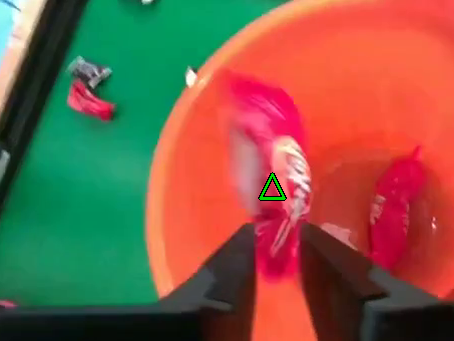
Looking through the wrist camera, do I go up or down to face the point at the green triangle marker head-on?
Up.

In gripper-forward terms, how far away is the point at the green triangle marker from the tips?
0.012 m.

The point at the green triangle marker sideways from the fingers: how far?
Left by 0.003 m.

